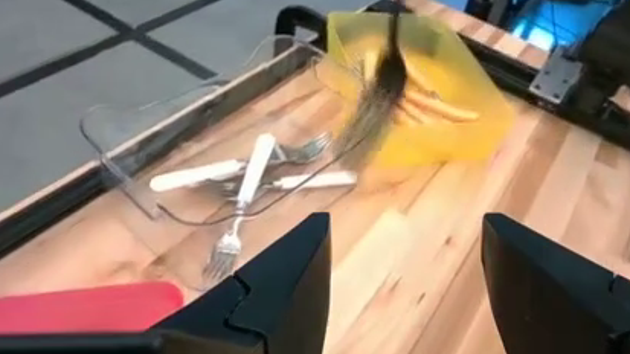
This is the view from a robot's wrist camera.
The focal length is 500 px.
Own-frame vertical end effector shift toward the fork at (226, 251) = down
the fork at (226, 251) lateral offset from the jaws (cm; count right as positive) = -13.8
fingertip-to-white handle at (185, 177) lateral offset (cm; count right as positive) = -19.2
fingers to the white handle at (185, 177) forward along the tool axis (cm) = 36.6
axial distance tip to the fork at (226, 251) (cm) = 30.5
